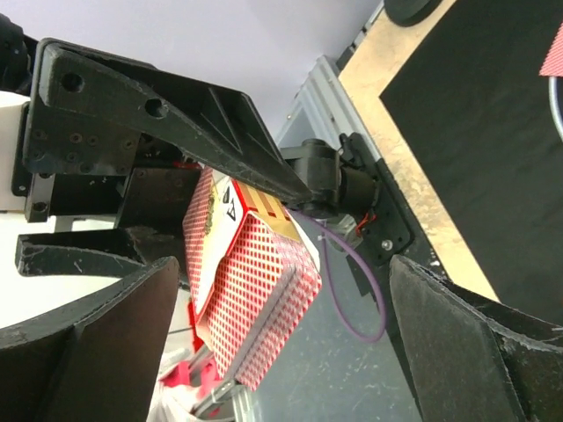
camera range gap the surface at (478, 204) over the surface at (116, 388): 0.307m
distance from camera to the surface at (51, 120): 0.168m
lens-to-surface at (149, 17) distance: 0.567m
